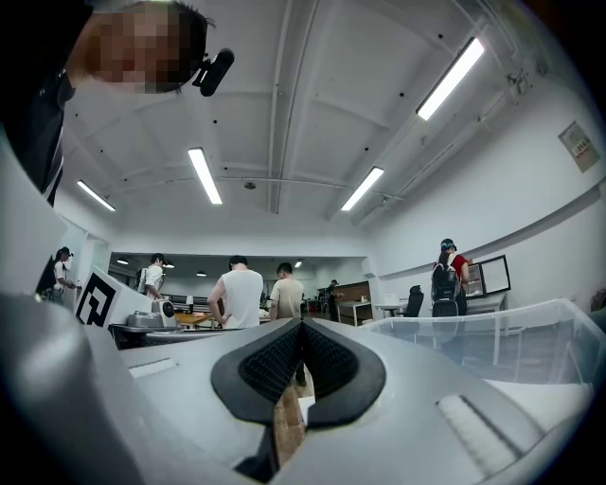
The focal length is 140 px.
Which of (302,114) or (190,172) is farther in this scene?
(190,172)

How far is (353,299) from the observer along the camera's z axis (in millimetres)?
4531

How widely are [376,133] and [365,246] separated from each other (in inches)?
114.09

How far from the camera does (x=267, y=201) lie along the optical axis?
3404 millimetres

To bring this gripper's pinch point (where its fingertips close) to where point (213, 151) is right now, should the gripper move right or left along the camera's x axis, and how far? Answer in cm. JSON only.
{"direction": "left", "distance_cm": 151.8}

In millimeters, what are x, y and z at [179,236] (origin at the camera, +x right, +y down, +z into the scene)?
(-2921, -206, 2760)

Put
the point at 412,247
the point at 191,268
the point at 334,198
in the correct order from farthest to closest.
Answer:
the point at 191,268 > the point at 334,198 > the point at 412,247

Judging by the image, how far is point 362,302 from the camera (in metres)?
3.700

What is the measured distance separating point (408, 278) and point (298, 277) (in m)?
3.423

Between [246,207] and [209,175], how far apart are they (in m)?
1.775

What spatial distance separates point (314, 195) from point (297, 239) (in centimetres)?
112.3

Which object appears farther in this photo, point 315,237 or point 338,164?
point 315,237

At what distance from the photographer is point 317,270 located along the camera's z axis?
16.952 feet

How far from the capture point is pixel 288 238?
3.436 meters

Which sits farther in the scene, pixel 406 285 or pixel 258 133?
pixel 406 285

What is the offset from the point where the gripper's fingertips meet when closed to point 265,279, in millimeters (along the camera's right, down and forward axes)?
(-1310, 1172, 4747)

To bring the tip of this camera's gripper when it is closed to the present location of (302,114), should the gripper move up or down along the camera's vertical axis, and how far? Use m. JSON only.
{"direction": "up", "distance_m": 1.791}

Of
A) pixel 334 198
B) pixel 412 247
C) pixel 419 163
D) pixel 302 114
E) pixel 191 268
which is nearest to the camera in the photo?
pixel 302 114

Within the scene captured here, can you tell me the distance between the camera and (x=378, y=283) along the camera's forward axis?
3531 millimetres

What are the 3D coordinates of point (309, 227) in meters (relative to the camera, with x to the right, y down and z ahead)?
(0.154, -0.444, 3.670)

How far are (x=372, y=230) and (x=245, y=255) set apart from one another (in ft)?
11.176

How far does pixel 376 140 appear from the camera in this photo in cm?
184.7

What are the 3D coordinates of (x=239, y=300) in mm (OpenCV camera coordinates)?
(-582, 507, 1191)

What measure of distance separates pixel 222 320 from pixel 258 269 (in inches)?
152.81

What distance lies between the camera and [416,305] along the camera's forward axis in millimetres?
1869

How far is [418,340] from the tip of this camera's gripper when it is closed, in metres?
0.554

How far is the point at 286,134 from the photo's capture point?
1.727 m
